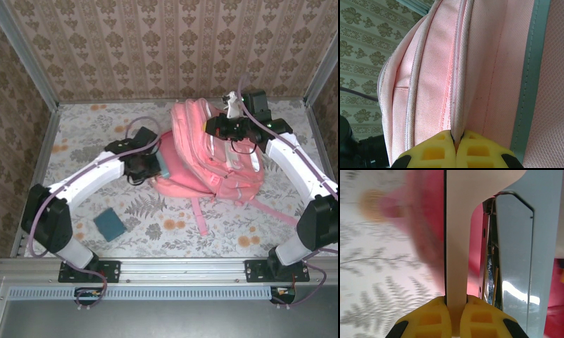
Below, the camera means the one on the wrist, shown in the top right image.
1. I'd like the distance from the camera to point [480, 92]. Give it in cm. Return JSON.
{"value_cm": 9.7}
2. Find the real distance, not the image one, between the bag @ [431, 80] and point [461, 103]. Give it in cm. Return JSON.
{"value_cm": 4.1}
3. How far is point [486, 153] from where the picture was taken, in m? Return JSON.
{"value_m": 0.068}
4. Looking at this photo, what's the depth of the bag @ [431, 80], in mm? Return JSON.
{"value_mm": 112}
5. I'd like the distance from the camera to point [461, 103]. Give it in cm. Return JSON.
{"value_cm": 7.9}
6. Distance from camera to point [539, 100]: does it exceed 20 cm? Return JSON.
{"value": false}
